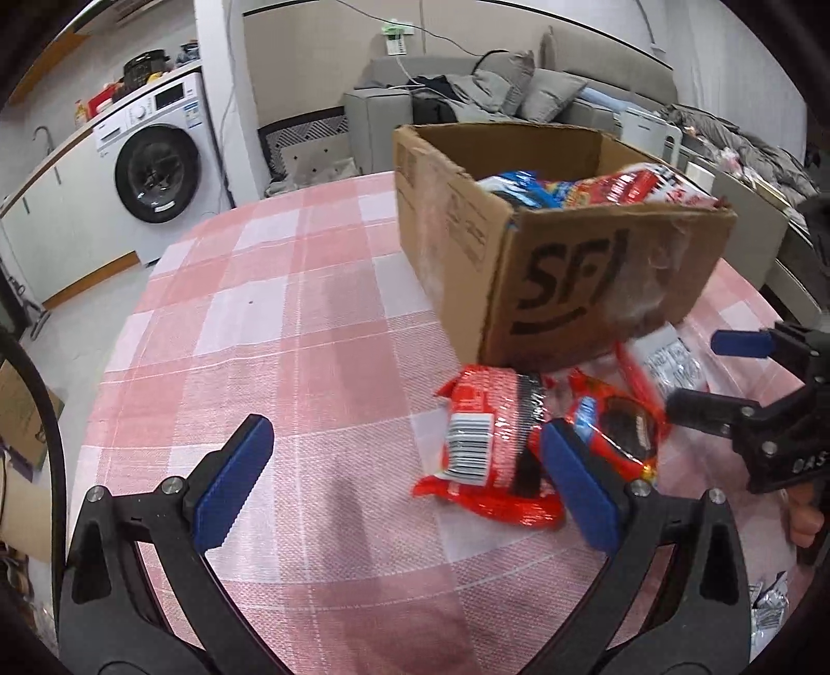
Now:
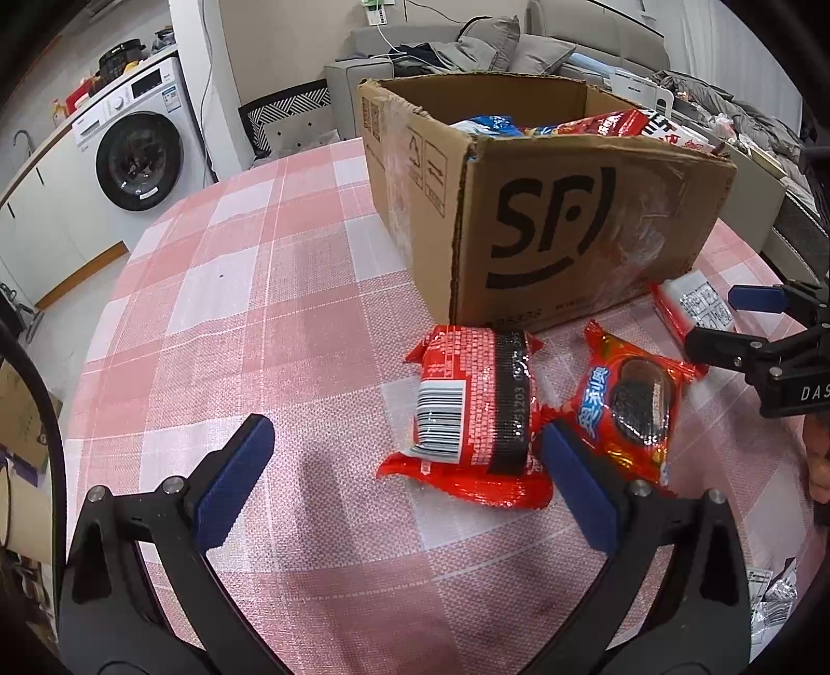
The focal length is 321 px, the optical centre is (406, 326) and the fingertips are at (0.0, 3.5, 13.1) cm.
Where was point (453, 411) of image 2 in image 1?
[481, 440]
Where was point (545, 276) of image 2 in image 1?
[561, 323]
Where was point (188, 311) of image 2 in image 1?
[217, 334]
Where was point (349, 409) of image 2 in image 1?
[381, 436]
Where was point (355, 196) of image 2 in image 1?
[381, 233]
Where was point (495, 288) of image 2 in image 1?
[517, 334]
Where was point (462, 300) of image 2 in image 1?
[491, 344]
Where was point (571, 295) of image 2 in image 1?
[582, 339]
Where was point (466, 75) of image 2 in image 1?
[494, 124]
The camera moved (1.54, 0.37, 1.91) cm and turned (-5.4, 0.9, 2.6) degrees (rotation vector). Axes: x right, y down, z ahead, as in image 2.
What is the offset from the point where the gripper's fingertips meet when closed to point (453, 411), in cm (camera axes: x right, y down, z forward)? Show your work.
In image 1: (481, 440)
Lens distortion: too large to triangulate
Depth ~ 11.6 cm
Right of the camera ~ 1.8 cm
Down from the camera ~ 3.2 cm
From the fingertips = (right, down, depth) - fingertips = (1.8, 3.2, 11.6) - (0.0, 3.5, 13.1) = (1.8, -0.3, -1.5) cm
Between the fingers? yes
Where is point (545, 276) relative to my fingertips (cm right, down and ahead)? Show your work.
In image 1: (561, 323)
Lens distortion: too large to triangulate
Depth ~ 14.0 cm
Right of the camera ~ 6.6 cm
Down from the camera ~ -2.4 cm
From the fingertips = (right, down, depth) - fingertips = (6.6, -2.4, 14.0) - (0.0, 3.5, 13.1) = (6.6, -5.9, 0.9) cm
Between the fingers? no
